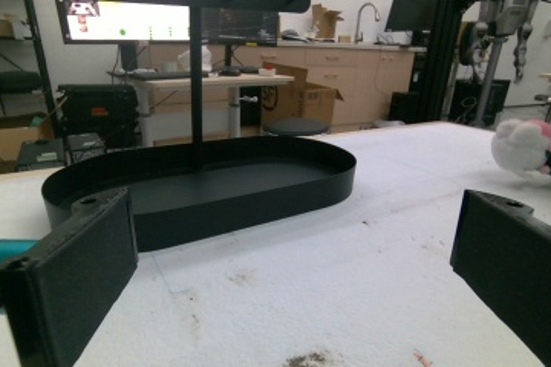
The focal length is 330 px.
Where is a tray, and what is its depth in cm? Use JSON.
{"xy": [199, 190], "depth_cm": 33.7}
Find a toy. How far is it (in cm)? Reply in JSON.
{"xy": [521, 144], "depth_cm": 34.4}
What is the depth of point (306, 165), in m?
0.41
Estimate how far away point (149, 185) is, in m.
0.34
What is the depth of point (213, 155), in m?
0.40
